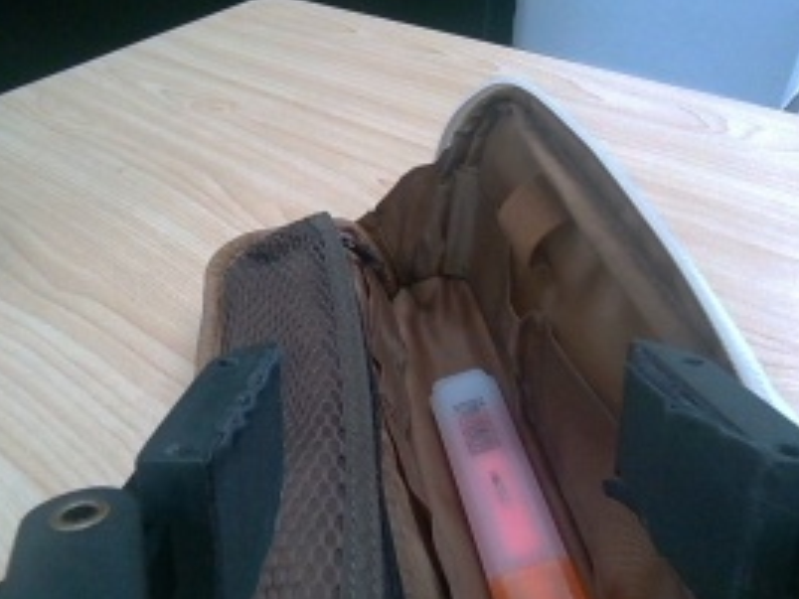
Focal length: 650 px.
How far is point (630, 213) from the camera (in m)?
0.148
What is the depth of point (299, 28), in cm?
56.1
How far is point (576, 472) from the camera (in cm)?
18.9
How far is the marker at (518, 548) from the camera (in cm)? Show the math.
Real size ≈ 2.5 cm
Opposite edges: (480, 562), (558, 534)
Size in the image = sqrt((558 - 480)^2 + (562 - 534)^2) = 83 px
Distance = focal length * real size / size in the image = 650 * 2.5 / 83 = 19.6 cm
